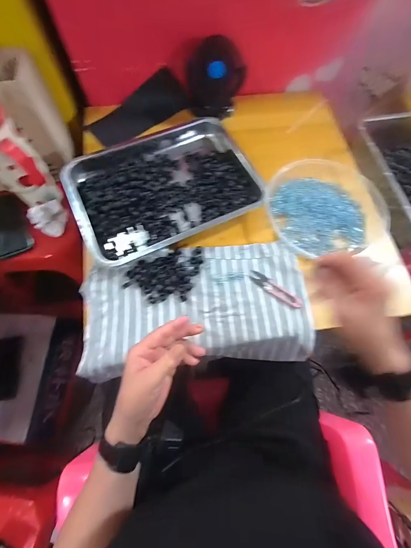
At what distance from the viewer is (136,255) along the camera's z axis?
46.6cm

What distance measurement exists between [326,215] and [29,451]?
0.951m

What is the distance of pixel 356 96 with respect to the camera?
726 mm

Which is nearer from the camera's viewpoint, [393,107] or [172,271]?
[172,271]

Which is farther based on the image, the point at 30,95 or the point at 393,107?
the point at 393,107

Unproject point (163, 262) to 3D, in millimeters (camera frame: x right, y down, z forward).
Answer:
(-75, -21, 461)

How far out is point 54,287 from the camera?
0.757 meters

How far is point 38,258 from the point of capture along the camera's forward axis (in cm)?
58.8

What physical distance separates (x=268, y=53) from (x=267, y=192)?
47.2 cm

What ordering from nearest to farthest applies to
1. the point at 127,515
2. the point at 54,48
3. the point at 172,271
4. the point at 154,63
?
the point at 127,515 < the point at 172,271 < the point at 54,48 < the point at 154,63

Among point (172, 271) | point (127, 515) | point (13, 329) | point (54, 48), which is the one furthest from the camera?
point (13, 329)

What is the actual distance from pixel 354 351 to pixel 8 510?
77.7cm

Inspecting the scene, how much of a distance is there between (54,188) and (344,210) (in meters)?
0.620

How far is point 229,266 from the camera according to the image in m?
0.479

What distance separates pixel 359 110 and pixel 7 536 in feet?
4.383

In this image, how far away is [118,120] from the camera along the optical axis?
2.029ft

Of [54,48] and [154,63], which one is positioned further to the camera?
[154,63]

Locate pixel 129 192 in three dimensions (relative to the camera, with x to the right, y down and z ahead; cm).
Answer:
(-14.8, -15.9, 50.5)

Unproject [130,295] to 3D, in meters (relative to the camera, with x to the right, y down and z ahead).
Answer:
(-0.131, 0.038, 0.453)

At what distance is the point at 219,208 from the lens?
1.650ft

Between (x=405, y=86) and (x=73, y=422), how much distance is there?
1.403 m

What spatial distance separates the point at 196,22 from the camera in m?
0.623

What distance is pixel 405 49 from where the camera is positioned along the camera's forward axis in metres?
0.632
